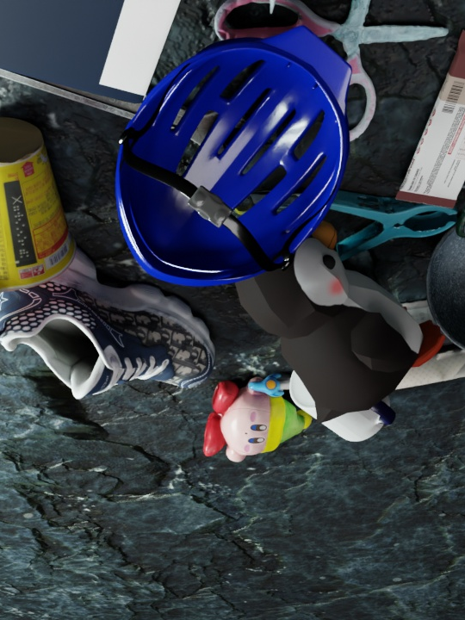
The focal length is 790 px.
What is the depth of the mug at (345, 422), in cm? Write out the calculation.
Endpoints: (287, 384), (383, 426)
True span ~ 11.9 cm
Apparent span = sqrt((383 - 287)**2 + (426 - 384)**2) = 105 px
Distance from the camera = focal length * true span / apparent span = 790 * 11.9 / 105 = 89.5 cm
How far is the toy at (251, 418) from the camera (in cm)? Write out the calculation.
Endpoints: (207, 421), (312, 420)
True span ~ 12.9 cm
Apparent span = sqrt((312 - 207)**2 + (421 - 420)**2) = 105 px
Distance from the camera = focal length * true span / apparent span = 790 * 12.9 / 105 = 97.1 cm
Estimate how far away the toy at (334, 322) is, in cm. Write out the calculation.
Endpoints: (296, 250), (395, 388)
True span ~ 15.3 cm
Apparent span = sqrt((395 - 296)**2 + (388 - 250)**2) = 170 px
Distance from the camera = focal length * true span / apparent span = 790 * 15.3 / 170 = 71.1 cm
